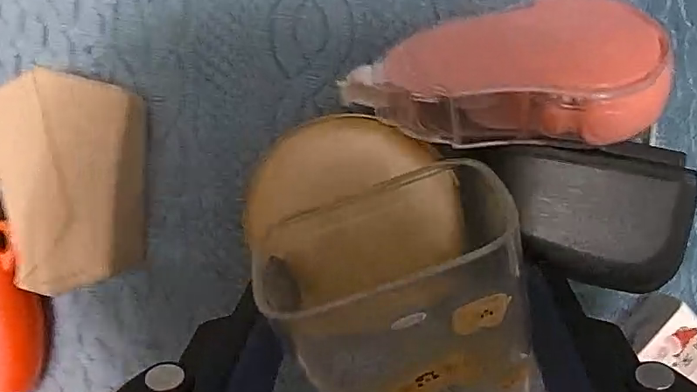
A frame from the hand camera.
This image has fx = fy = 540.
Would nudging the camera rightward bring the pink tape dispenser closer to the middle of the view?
yes

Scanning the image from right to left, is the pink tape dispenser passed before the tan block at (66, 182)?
yes

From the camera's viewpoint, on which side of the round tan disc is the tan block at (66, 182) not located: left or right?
right

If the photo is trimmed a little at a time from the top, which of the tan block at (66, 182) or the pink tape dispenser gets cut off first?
the pink tape dispenser

